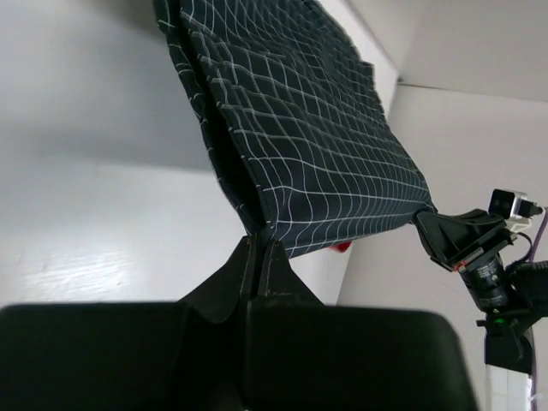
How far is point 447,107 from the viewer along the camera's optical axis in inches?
33.96

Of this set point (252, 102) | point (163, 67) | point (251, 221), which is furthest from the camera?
point (163, 67)

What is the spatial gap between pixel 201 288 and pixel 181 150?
0.291 m

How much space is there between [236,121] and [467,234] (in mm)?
408

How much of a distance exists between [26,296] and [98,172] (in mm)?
117

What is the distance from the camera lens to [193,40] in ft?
0.600

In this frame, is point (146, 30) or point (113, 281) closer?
point (146, 30)

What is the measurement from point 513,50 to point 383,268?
59.1 centimetres

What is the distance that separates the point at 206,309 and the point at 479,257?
0.479 m

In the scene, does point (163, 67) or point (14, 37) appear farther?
point (163, 67)

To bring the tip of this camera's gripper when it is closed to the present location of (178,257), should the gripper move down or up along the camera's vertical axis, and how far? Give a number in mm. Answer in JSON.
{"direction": "down", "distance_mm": 41}

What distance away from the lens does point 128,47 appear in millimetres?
282

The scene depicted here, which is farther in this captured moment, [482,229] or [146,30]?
[482,229]

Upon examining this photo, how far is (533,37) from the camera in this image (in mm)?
510

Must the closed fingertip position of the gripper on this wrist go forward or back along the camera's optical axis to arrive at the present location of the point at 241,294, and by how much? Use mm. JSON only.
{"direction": "back", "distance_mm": 64}

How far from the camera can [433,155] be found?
2.884 ft

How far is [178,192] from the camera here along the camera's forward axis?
37.0 centimetres

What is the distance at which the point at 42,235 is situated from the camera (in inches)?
10.63

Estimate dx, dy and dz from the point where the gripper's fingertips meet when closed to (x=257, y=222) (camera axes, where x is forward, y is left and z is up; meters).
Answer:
(0.014, 0.002, 0.010)

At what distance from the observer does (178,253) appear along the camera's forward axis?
398 millimetres

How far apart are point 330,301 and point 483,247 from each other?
51.3cm

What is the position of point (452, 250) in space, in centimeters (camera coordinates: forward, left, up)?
(46.0, -24.6, -5.8)

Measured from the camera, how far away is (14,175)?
24.3 cm

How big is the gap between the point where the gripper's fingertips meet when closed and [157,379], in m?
0.114

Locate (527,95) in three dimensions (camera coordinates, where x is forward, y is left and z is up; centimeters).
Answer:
(74.7, -56.8, 25.4)

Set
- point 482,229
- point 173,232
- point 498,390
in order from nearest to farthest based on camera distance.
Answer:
point 173,232
point 482,229
point 498,390

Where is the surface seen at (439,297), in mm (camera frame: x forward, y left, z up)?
(869, -431, -231)
